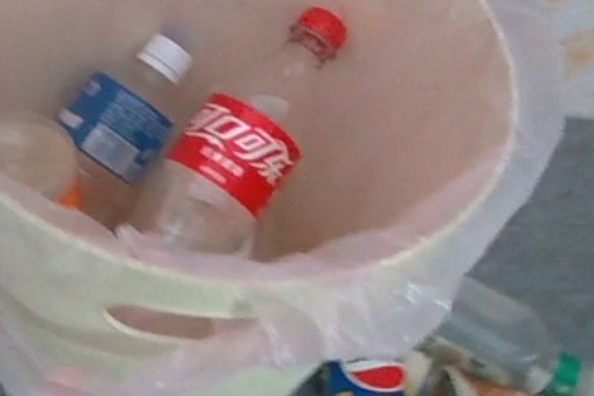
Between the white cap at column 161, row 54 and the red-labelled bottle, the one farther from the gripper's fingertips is the white cap.
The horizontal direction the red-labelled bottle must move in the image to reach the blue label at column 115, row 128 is left.
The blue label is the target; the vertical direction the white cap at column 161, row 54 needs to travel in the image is down.
